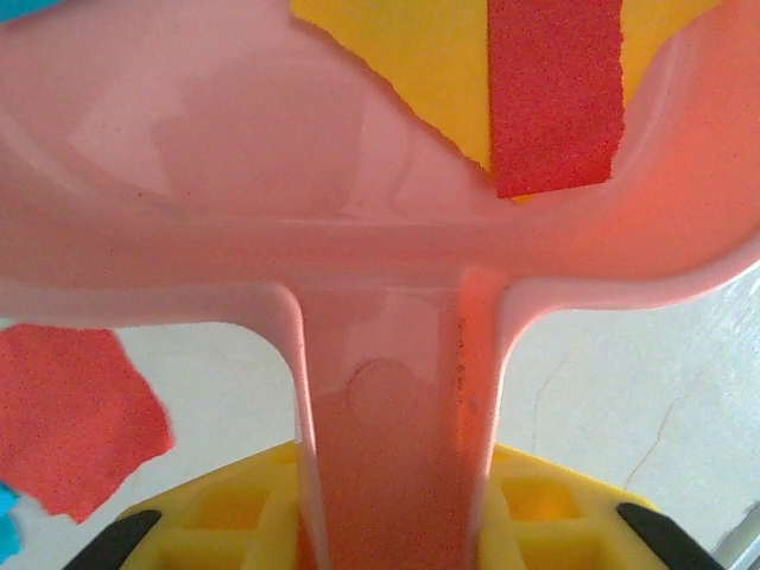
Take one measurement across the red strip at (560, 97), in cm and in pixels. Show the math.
Actual span ≈ 2.4 cm
Opposite edges: (491, 98), (623, 97)
Span in pixels = √((623 − 491)² + (98 − 97)²) = 132 px
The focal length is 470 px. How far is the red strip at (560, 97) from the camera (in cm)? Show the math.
Depth = focal length × actual span ÷ span in pixels = 470 × 2.4 ÷ 132 = 8.5 cm
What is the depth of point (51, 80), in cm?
8.0
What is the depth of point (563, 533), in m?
0.059
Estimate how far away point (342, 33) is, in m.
0.081
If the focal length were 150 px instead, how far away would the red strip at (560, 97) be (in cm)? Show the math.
Depth = focal length × actual span ÷ span in pixels = 150 × 2.4 ÷ 132 = 2.7 cm
